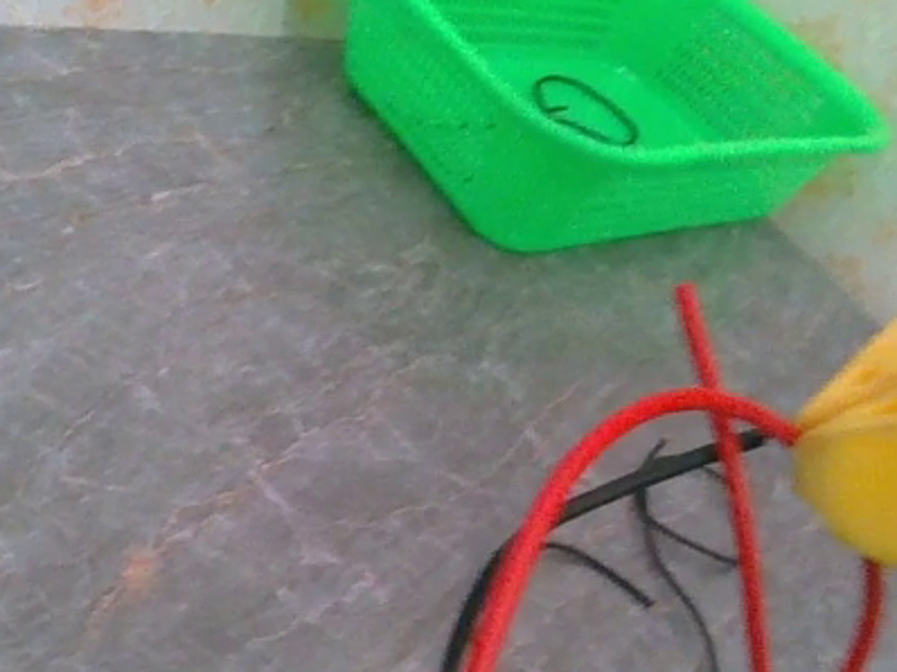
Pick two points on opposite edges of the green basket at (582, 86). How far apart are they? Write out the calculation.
Actual size ≈ 37.4 cm
Edge pixels: (345, 56), (887, 134)
Size in the image = √((887 − 345)² + (134 − 56)²) = 548 px
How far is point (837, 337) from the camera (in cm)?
59.9
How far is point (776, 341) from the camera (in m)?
0.565
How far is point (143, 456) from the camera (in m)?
0.336
